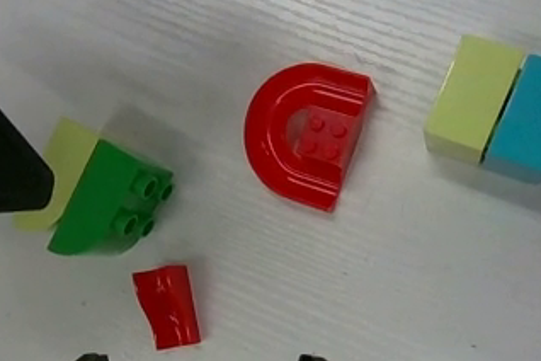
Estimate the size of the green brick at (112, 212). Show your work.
Real span ≈ 3.8 cm
Edge pixels: (93, 251), (139, 159)
Apparent span = sqrt((139 - 93)^2 + (251 - 159)^2) = 103 px
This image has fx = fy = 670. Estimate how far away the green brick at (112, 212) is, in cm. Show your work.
Distance = focal length * real span / apparent span = 670 * 3.8 / 103 = 24.7 cm
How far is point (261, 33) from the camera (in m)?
0.257
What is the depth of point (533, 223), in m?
0.224
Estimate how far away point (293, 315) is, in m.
0.254
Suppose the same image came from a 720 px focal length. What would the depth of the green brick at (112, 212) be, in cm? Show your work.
Distance = focal length * real span / apparent span = 720 * 3.8 / 103 = 26.6 cm
